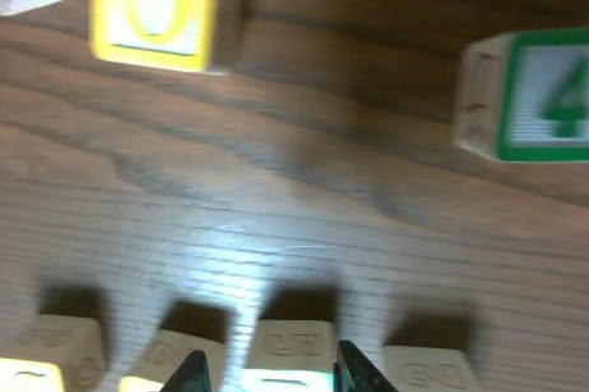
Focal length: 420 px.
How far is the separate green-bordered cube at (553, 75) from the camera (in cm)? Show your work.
Real span ~ 3.0 cm
Edge pixels: (553, 30), (553, 160)
Span in the image = 160 - 30 = 130 px
Depth = focal length * real span / span in the image = 420 * 3.0 / 130 = 9.7 cm
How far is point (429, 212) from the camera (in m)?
0.138
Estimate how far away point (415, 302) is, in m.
0.149
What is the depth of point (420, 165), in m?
0.134
